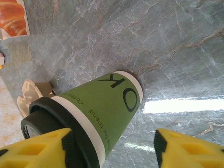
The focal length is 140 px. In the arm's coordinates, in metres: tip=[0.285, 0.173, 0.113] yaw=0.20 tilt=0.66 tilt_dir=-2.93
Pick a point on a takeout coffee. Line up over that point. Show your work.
Takeout coffee: at (105, 105)
Going straight down, the gripper lands at: (164, 83)
Offset right in the image: about -0.027 m
Offset up in the image: about -0.001 m
Image right, in the arm's axes = (cos(yaw), sin(yaw)) = (cos(0.20), sin(0.20)) = (0.980, 0.199)
Image up, in the arm's axes = (-sin(yaw), cos(yaw)) = (-0.199, 0.980)
Move = offset right * image right + offset up * image up = -0.027 * (0.980, 0.199) + (-0.001) * (-0.199, 0.980) = (-0.026, -0.006) m
New position = tip + move = (0.285, 0.173) + (-0.026, -0.006) = (0.259, 0.167) m
Distance to move = sqrt((-0.026)^2 + (-0.006)^2) = 0.027 m
Lined up before the move (within 0.02 m)? 0.027 >= 0.02, so no
